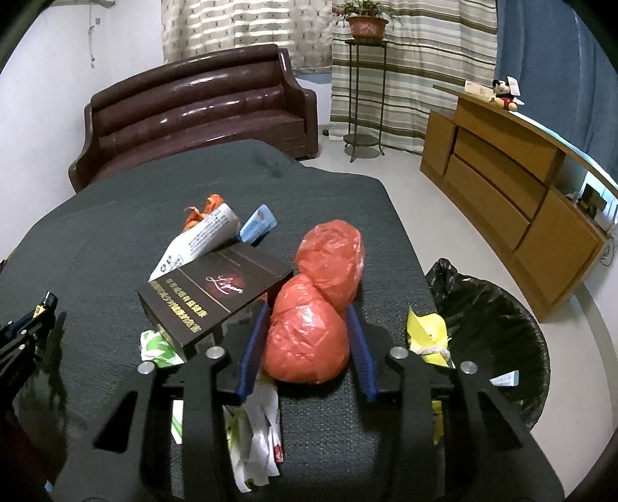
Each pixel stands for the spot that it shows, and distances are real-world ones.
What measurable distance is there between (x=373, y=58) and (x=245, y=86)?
99.3cm

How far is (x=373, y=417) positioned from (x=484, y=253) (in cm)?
113.2

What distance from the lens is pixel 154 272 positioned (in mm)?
146

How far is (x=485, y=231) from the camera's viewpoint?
3.086 ft

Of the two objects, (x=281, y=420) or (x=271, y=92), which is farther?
(x=271, y=92)

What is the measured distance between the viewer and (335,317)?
0.104 m

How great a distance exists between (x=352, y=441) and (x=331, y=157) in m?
1.727

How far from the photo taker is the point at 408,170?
1468mm

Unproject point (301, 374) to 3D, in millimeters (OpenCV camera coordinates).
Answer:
(-4, 55, 93)

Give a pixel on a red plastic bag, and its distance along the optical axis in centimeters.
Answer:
(309, 340), 9.5 centimeters

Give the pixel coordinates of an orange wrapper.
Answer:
(209, 207)

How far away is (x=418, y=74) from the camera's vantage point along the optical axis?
4.013 ft

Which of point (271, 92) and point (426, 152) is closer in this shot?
point (426, 152)

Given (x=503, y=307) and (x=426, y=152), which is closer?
(x=503, y=307)

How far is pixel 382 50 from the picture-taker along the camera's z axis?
116.9 cm

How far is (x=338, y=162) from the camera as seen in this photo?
1.566 metres

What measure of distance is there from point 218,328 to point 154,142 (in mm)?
1827

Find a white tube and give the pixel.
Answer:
(197,243)

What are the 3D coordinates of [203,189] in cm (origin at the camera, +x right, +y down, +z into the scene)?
(-13.4, -7.5, 27.5)

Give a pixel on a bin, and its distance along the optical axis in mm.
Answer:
(502, 320), 241 mm

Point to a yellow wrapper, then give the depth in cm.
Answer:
[426, 336], 11.6 cm

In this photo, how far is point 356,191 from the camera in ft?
0.808

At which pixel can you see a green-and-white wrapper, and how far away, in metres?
(158, 347), 0.102 metres
